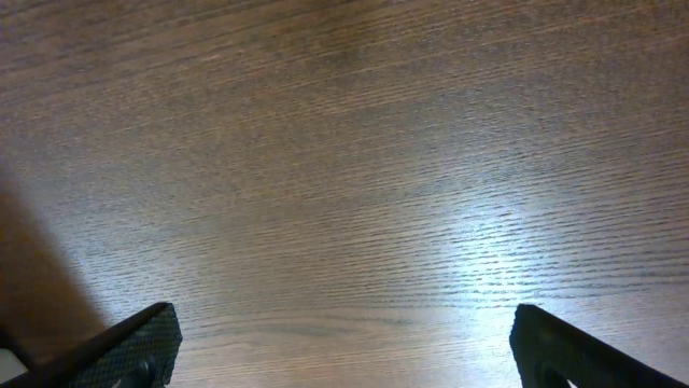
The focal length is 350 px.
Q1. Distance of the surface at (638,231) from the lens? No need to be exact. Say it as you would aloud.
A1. one hundred seventy-six millimetres

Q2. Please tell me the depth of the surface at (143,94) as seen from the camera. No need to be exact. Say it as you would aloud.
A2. one hundred fifty-two millimetres

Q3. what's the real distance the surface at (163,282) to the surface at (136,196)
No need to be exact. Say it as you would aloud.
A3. fifty-six millimetres

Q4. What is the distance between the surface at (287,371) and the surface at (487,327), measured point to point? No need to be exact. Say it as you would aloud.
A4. one hundred thirty-one millimetres

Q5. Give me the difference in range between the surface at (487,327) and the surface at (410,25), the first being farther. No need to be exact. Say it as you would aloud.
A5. seventy-two millimetres

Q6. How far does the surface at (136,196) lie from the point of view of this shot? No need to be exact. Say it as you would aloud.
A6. one hundred seventy-six millimetres

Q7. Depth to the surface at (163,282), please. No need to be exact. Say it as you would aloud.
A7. two hundred one millimetres

